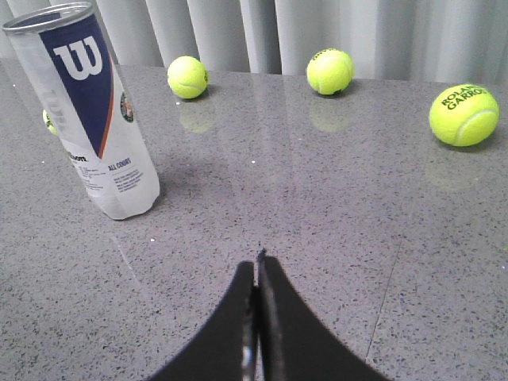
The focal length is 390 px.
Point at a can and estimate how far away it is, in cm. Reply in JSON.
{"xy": [91, 111], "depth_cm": 34.7}
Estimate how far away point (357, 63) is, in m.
0.648
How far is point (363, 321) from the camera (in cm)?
29.5
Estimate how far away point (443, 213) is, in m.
0.372
